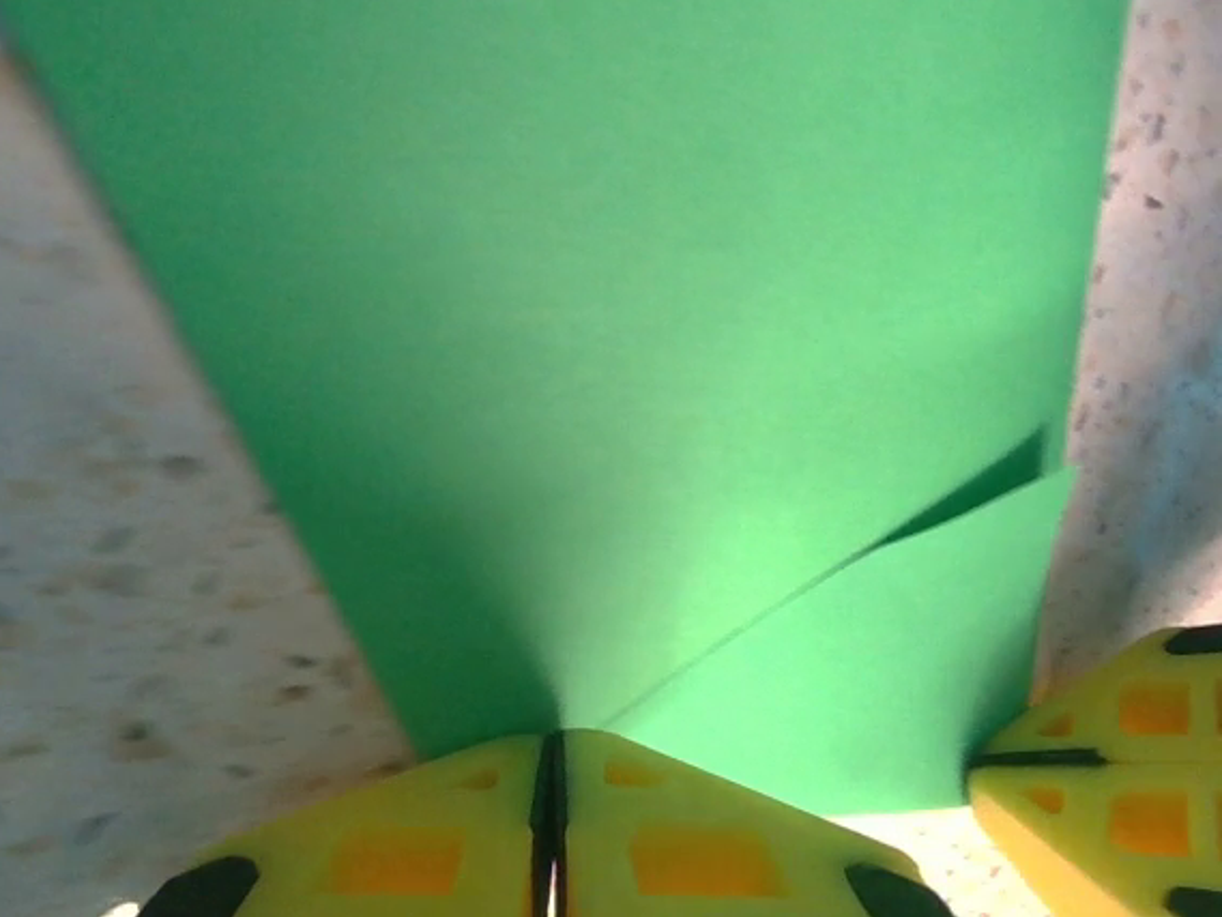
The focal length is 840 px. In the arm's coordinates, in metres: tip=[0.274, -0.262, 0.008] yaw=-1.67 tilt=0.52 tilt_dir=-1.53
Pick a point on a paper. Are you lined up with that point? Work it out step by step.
Paper: at (664, 273)
Where the gripper would land: (544, 770)
Error right in the image: about 0.012 m
Error up in the image: about 0.054 m
Image right, in the arm's axes = (cos(yaw), sin(yaw)) = (cos(-1.67), sin(-1.67)) = (-0.099, -0.995)
Image up, in the arm's axes = (-sin(yaw), cos(yaw)) = (0.995, -0.099)
Move = error right * image right + error up * image up = 0.012 * (-0.099, -0.995) + 0.054 * (0.995, -0.099) = (0.053, -0.017) m
New position = tip + move = (0.274, -0.262) + (0.053, -0.017) = (0.327, -0.279) m
Length of the move = sqrt(0.053^2 + (-0.017)^2) = 0.056 m
Lined up (within 0.02 m)? 0.056 >= 0.02, so no
